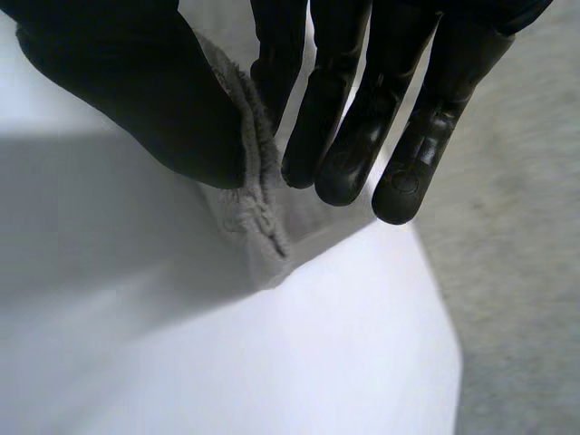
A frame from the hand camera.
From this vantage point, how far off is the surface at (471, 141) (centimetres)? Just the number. 54.7
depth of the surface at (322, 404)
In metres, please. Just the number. 0.246
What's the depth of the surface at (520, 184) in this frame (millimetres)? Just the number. 527
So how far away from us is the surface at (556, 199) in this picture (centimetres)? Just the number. 50.9
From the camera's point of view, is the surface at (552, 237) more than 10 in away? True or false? True.
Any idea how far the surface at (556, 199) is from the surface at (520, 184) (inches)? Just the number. 2.0
